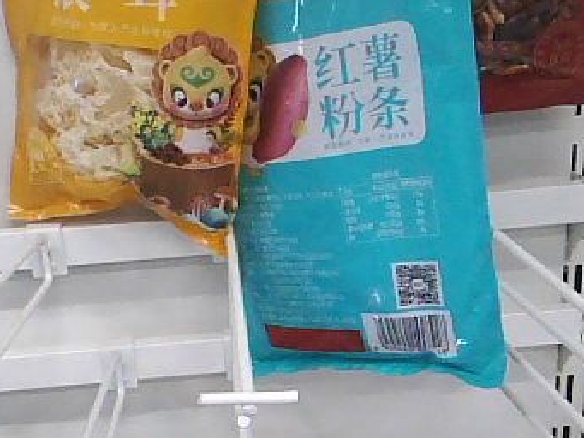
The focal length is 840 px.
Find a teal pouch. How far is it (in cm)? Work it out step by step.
Location: (363, 228)
Endpoints: (246, 163), (482, 139)
Size in the image = sqrt((482 - 246)^2 + (163 - 139)^2) = 237 px
Real size ≈ 14.7 cm
Depth = focal length * real size / size in the image = 840 * 14.7 / 237 = 52.1 cm
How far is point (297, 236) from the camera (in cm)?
54.8
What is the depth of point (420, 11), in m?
0.473
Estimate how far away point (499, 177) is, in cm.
64.3
